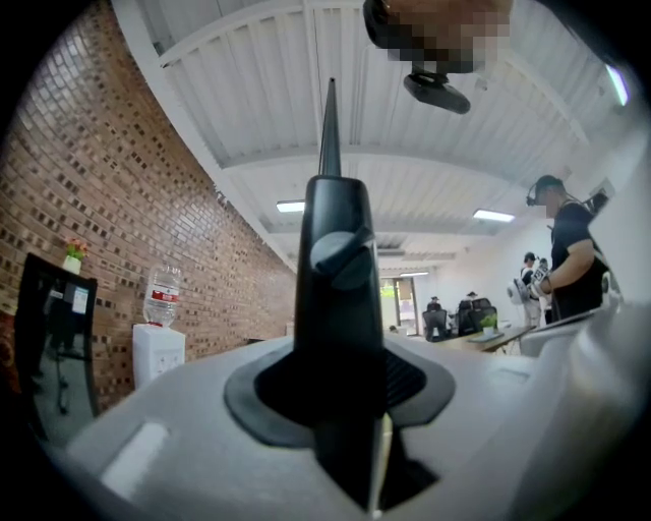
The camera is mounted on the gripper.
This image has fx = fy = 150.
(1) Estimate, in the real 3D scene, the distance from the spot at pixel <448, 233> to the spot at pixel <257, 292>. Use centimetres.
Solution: 367 centimetres
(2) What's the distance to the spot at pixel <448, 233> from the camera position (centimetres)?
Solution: 258 centimetres
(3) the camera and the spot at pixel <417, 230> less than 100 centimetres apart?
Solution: No
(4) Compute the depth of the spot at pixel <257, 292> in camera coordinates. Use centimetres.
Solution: 231 centimetres
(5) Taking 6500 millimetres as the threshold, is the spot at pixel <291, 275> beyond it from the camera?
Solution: No
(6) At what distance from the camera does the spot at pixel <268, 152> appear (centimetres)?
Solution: 142 centimetres
